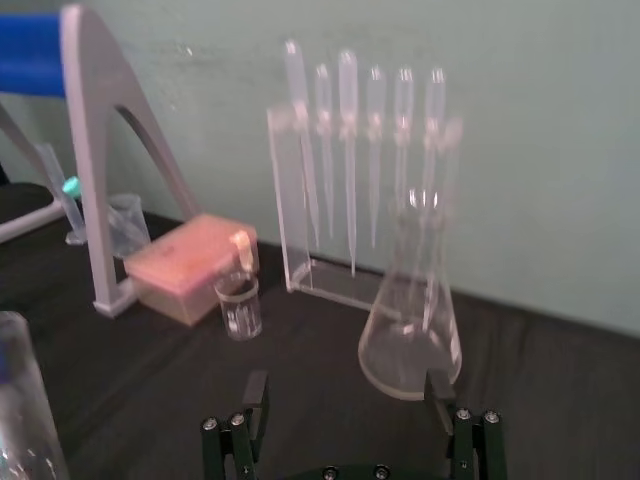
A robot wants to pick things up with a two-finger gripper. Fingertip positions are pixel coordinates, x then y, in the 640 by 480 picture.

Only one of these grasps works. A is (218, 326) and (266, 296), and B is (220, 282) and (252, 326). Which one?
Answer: A

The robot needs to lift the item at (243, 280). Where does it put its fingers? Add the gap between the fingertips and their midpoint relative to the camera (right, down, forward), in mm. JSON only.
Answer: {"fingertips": [[210, 317], [272, 302]], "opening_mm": 60, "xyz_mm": [-78, 60, 377]}

